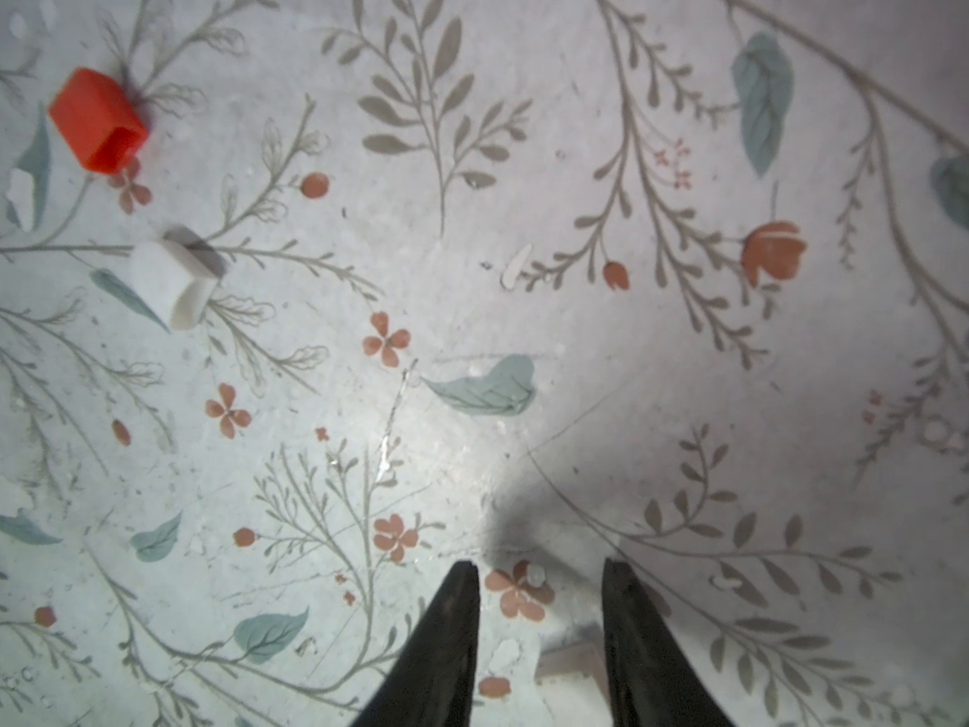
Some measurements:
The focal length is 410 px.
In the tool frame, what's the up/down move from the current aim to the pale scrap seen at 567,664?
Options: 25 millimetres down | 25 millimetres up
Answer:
25 millimetres down
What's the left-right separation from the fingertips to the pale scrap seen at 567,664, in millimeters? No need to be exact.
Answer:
6 millimetres to the right.
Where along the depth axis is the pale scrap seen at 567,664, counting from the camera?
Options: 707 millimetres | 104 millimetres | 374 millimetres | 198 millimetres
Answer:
104 millimetres
